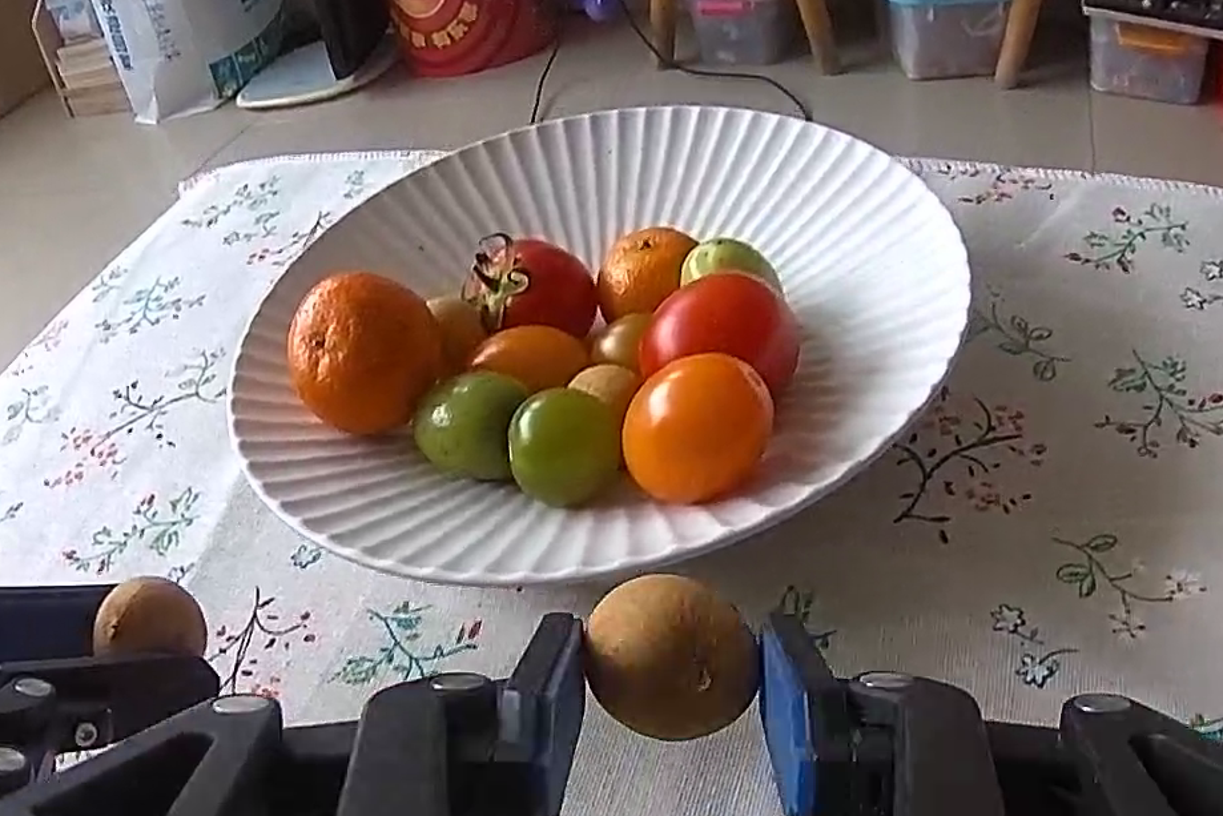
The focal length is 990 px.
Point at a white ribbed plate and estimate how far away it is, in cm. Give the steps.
Location: (864, 212)
Edges: (234, 450), (965, 247)
Size in pixels = sqrt((965 - 234)**2 + (450 - 247)**2) = 759 px
Real size ~ 20.2 cm
Distance = focal length * real size / size in pixels = 990 * 20.2 / 759 = 26.3 cm
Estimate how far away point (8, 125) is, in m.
1.689
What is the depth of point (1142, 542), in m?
0.233
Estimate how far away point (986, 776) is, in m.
0.076
